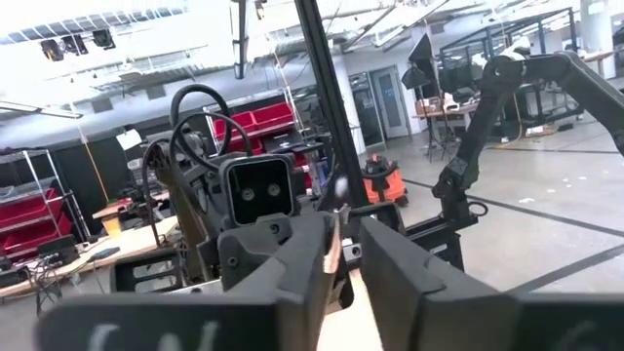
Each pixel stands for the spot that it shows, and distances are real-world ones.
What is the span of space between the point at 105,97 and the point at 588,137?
6995 mm

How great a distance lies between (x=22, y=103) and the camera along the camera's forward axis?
4123 mm

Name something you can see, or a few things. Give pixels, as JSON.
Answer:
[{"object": "pale stick", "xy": [332, 244]}]

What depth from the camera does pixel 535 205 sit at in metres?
2.825

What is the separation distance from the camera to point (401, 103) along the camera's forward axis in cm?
501.2

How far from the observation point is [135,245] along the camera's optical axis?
1804mm

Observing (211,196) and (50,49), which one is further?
(50,49)

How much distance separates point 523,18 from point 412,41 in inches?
60.85

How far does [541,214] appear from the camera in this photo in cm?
261.1

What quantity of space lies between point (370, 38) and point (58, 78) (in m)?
4.399

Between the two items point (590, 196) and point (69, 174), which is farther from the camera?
point (69, 174)

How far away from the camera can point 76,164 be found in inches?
172.05

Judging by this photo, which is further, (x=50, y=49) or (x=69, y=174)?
(x=69, y=174)

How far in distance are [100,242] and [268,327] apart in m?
2.589

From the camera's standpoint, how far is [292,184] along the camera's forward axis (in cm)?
22.7

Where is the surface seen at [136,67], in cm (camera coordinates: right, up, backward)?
(-247.4, 154.2, -436.5)

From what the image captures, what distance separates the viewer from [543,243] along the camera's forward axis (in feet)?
7.190

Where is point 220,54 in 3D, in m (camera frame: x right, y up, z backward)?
(-1.383, 1.835, -4.645)
